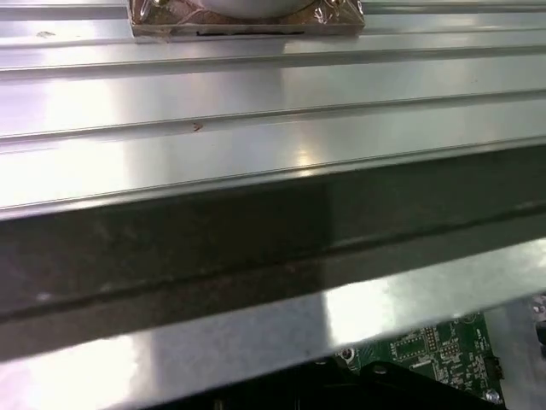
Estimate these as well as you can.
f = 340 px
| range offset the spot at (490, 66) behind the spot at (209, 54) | 5.2 centimetres |
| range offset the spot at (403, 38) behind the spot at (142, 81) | 4.5 centimetres |
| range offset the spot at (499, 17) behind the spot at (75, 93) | 8.1 centimetres |
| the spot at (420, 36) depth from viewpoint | 26.0 centimetres |
